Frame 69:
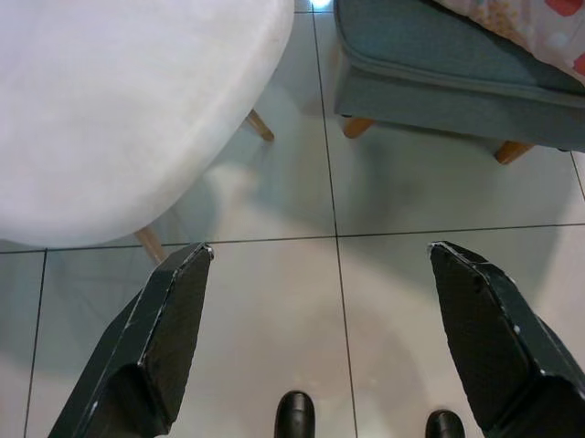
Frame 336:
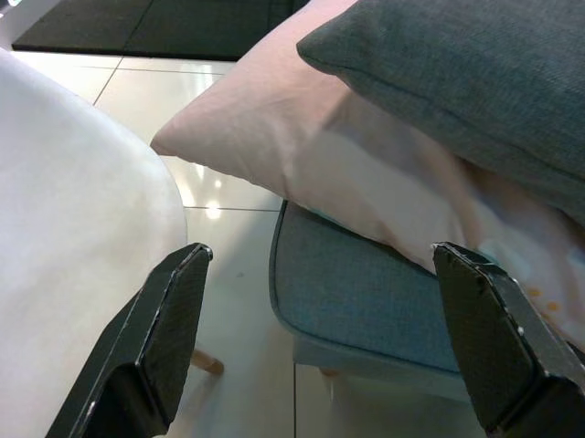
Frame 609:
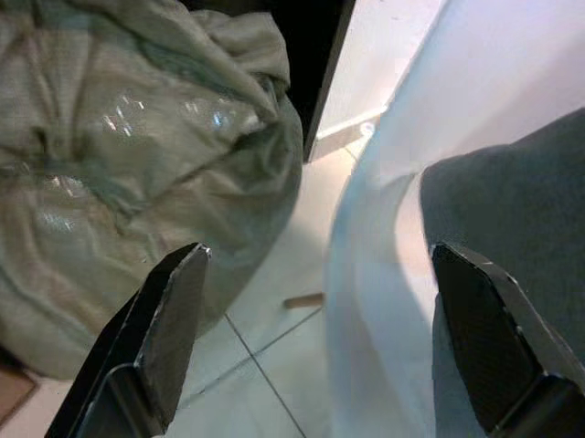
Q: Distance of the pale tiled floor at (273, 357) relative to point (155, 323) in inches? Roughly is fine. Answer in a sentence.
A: The Euclidean distance from point (155, 323) to the pale tiled floor at (273, 357) measures 32 inches.
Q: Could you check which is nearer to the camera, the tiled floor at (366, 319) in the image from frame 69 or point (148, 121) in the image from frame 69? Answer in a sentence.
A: Between the tiled floor at (366, 319) in the image from frame 69 and point (148, 121) in the image from frame 69, the lens is nearest to point (148, 121) in the image from frame 69.
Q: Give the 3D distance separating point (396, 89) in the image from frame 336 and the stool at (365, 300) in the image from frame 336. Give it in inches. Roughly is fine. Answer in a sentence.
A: The distance separating point (396, 89) in the image from frame 336 and the stool at (365, 300) in the image from frame 336 is roughly 7 inches.
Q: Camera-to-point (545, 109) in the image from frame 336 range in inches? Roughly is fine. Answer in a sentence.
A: From the lens, point (545, 109) in the image from frame 336 is about 7 inches away.
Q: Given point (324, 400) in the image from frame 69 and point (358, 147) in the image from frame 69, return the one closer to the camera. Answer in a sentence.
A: Point (324, 400) in the image from frame 69 and point (358, 147) in the image from frame 69 differ in depth, and the closer of them is point (324, 400) in the image from frame 69.
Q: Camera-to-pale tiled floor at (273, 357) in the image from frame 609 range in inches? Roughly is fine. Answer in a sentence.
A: The camera's distance to the pale tiled floor at (273, 357) in the image from frame 609 comes out to 32 inches.
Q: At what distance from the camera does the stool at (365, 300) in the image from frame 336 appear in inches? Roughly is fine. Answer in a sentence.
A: The scene depth at the stool at (365, 300) in the image from frame 336 is 12 inches.
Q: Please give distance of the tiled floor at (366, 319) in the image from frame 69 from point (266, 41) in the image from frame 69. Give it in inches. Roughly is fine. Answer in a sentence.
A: The tiled floor at (366, 319) in the image from frame 69 and point (266, 41) in the image from frame 69 sit about 23 inches from each other.
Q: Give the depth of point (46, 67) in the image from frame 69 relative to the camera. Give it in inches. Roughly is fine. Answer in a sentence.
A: From the lens, point (46, 67) in the image from frame 69 is about 17 inches away.
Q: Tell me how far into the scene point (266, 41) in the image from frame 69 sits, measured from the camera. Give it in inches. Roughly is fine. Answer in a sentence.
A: The distance between the lens and point (266, 41) in the image from frame 69 is 18 inches.
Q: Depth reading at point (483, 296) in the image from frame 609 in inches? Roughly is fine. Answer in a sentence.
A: Point (483, 296) in the image from frame 609 has a depth from the camera of 3 inches.
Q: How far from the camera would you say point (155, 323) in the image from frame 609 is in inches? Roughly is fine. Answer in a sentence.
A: Along the camera's viewing axis, point (155, 323) in the image from frame 609 is 3 inches out.
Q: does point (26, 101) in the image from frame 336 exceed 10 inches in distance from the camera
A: yes
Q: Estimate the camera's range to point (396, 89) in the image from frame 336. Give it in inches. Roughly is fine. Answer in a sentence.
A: The image puts point (396, 89) in the image from frame 336 at a depth of 9 inches.
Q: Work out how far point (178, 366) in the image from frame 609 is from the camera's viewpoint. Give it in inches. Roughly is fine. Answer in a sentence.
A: Point (178, 366) in the image from frame 609 has a depth from the camera of 3 inches.
